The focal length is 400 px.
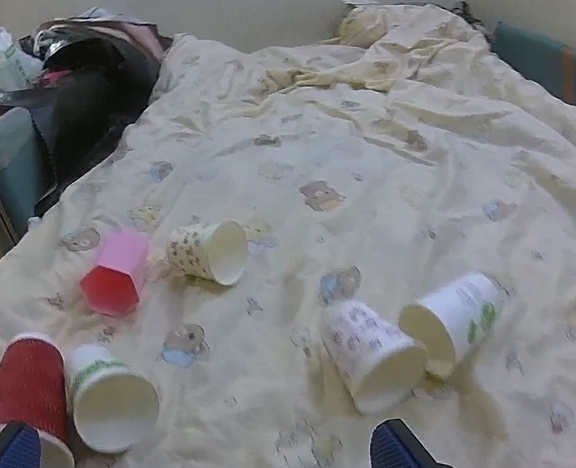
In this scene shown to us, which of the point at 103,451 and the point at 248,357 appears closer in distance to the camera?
the point at 103,451

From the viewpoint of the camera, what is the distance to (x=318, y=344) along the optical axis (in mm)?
351

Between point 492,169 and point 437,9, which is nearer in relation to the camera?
point 492,169

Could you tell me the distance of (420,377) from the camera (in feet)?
1.01

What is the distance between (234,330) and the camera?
14.72 inches

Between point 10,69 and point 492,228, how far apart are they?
1.25m

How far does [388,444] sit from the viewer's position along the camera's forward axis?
3.83 inches

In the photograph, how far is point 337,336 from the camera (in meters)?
0.31

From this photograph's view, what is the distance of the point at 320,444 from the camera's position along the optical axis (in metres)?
0.27

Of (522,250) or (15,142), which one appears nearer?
(522,250)

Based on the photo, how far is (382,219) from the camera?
49.0 cm

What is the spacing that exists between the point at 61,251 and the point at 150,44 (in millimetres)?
979

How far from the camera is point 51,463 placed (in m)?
0.23

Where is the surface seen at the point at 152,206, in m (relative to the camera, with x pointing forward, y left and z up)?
(0.555, 0.191, 0.043)

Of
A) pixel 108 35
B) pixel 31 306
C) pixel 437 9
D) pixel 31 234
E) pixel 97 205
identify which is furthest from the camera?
pixel 437 9

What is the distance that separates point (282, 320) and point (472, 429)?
0.20 metres

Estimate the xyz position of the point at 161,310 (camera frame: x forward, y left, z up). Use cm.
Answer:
(40.0, 13.1, -7.9)

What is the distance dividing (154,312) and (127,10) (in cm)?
146.0

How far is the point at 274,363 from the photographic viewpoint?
1.115ft

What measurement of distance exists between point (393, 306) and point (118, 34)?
3.963 ft

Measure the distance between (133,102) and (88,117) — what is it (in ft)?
0.91

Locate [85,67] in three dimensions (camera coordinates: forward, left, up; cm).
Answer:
(99.8, 54.8, 51.3)

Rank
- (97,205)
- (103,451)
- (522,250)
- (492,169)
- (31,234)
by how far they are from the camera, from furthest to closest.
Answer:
(492,169)
(97,205)
(31,234)
(522,250)
(103,451)
